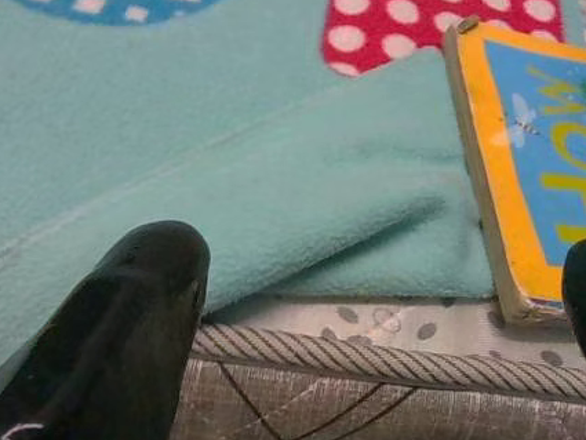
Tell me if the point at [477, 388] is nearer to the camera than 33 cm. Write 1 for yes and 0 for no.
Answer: 1
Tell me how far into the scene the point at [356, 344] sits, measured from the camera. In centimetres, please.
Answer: Its depth is about 17.9 cm.
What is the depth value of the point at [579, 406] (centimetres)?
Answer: 17.8 cm or so.
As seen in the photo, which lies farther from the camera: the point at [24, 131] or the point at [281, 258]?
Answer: I'd go with the point at [24, 131].
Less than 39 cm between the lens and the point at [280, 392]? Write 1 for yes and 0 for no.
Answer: 1
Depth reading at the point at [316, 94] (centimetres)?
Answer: 24.5 cm or so.
